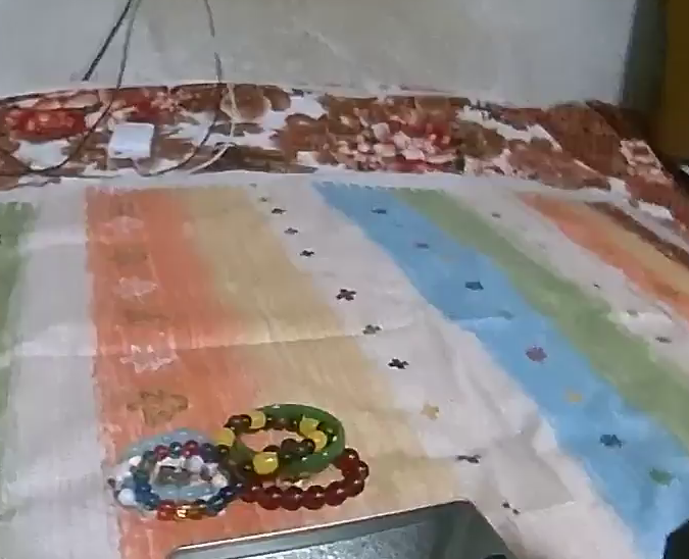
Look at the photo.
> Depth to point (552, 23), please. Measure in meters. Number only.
1.343
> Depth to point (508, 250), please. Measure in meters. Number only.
0.786
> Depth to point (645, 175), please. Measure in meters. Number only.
1.228
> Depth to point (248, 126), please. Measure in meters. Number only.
1.071
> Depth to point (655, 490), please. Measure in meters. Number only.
0.393
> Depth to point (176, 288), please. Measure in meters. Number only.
0.578
